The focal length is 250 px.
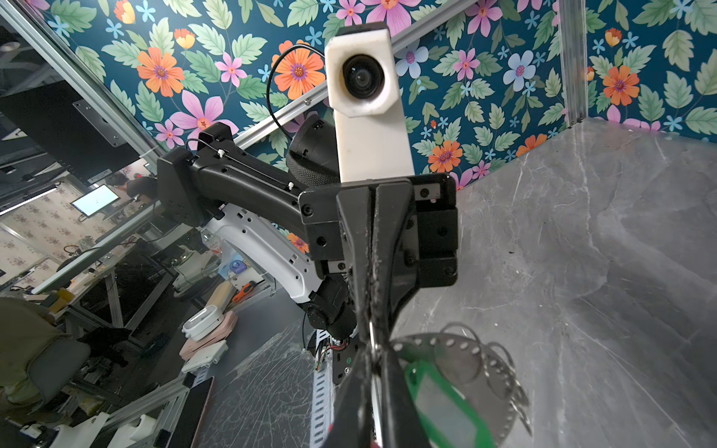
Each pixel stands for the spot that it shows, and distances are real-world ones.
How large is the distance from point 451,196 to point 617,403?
33.0 centimetres

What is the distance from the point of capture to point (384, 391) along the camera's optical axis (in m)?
0.07

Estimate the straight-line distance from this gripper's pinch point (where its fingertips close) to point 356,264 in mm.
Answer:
34

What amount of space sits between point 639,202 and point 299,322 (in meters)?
0.73

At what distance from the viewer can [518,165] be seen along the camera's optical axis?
0.67m

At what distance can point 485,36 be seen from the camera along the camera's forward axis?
2.028ft

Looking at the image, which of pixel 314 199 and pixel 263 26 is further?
pixel 263 26

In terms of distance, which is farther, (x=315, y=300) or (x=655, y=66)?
(x=655, y=66)

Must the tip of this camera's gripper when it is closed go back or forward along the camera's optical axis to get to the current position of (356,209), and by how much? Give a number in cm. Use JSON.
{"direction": "forward", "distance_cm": 3.9}

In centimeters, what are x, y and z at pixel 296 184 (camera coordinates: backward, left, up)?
(-29.4, 9.3, 3.5)

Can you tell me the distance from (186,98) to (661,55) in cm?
99.6

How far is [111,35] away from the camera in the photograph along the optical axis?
506mm

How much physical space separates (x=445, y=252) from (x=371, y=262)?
3.09 inches

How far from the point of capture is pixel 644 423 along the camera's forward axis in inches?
10.41

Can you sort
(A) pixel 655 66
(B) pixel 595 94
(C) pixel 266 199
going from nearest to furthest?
(C) pixel 266 199 → (A) pixel 655 66 → (B) pixel 595 94

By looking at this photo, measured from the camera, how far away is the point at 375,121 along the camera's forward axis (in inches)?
5.89

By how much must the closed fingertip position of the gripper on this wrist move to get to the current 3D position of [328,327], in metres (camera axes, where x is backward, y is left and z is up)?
(-0.393, 0.090, -0.152)

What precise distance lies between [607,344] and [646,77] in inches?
21.61

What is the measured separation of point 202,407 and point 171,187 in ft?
1.70

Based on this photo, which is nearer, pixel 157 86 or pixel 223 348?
pixel 157 86

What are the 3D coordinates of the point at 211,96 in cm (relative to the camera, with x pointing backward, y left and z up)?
(-58.3, 38.2, 26.0)

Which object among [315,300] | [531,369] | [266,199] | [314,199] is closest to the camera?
[314,199]

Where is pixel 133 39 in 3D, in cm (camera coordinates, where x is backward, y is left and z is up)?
(-51.5, 49.8, 33.8)

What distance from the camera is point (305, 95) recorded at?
586mm

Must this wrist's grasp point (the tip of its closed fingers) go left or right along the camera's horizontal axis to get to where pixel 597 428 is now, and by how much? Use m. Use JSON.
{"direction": "right", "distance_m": 0.245}

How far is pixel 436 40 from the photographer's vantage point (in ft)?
1.99

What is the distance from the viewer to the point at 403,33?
0.56 meters
